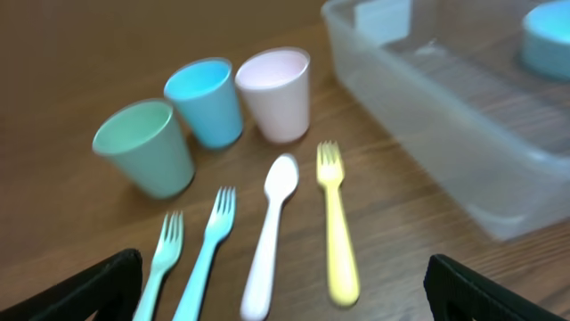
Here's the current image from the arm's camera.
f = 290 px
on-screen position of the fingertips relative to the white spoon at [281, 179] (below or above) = below
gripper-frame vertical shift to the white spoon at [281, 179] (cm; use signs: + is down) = +7
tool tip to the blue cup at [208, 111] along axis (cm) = 23
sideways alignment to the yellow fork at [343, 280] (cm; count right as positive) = +4
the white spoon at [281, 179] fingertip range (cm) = 20
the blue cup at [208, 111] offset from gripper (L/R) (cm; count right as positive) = -8
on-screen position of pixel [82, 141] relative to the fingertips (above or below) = above
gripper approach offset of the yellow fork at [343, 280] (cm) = 8
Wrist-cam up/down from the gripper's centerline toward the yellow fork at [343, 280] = down
